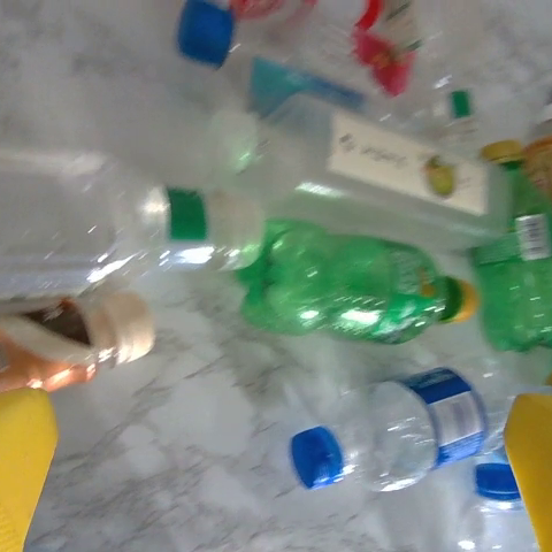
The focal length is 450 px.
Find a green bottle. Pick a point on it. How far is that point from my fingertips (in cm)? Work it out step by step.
Where the fingertips would meet: at (280, 414), depth: about 9.5 cm
Green bottle: at (352, 286), depth: about 23.4 cm
Forward = object depth - fingertip depth = 23.4 - 9.5 = 13.9 cm
Right of the fingertips: about 3.9 cm
Down from the fingertips: about -2.3 cm
Total distance = sqrt(forward^2 + right^2 + down^2) = sqrt(13.9^2 + 3.9^2 + (-2.3)^2) = 14.6 cm
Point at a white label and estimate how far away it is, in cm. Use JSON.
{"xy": [370, 154], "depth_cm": 24.5}
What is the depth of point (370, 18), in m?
0.309
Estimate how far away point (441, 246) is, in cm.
33.6
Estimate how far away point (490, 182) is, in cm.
29.7
